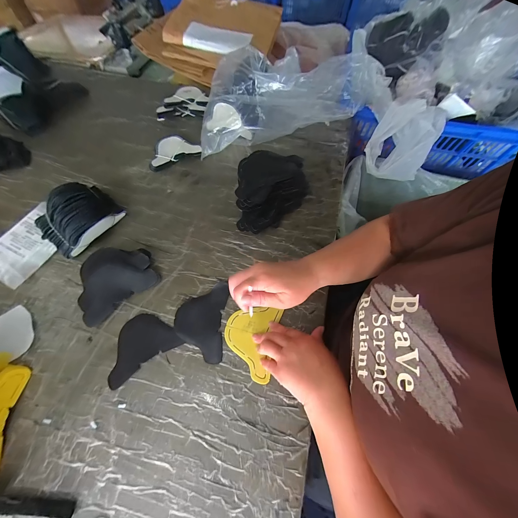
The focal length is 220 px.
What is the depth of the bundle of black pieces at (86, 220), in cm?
44.7
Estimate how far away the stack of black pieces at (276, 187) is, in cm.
48.2
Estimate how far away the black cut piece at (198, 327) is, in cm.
40.7
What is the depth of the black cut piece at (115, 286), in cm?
43.1
